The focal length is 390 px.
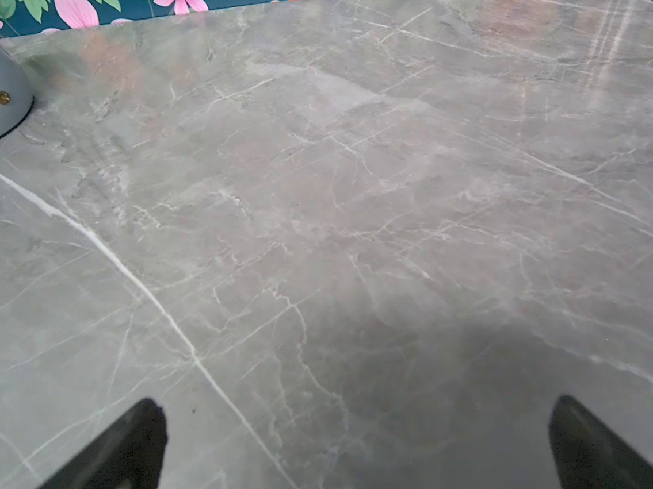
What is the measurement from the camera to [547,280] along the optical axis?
0.593 feet

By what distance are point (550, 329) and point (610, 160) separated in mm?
110

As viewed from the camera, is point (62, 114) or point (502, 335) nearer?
point (502, 335)

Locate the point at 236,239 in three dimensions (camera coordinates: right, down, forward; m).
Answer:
(-0.049, -0.004, 0.224)

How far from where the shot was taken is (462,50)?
0.928 ft

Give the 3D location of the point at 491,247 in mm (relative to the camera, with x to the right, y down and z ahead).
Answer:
(85, 1, 194)

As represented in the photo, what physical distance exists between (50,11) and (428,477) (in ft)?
1.72

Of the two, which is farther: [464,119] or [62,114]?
[62,114]

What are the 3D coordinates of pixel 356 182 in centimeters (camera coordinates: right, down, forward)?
(2.0, -3.6, 23.1)

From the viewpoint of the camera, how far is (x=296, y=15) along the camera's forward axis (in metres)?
0.35

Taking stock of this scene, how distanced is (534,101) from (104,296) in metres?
0.28

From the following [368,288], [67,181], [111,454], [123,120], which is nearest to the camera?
[111,454]

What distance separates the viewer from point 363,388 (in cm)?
17.2

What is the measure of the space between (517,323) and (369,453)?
0.08 m

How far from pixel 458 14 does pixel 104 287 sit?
0.33 meters

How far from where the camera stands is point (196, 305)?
207 mm

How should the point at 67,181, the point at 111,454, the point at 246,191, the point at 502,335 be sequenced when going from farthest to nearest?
the point at 67,181 > the point at 246,191 > the point at 502,335 > the point at 111,454

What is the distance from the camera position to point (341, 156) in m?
0.24

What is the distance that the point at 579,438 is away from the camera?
85 mm

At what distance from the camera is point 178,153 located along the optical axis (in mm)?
271

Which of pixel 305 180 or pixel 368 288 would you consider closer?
pixel 368 288

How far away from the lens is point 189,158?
267 mm

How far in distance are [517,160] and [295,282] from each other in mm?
145
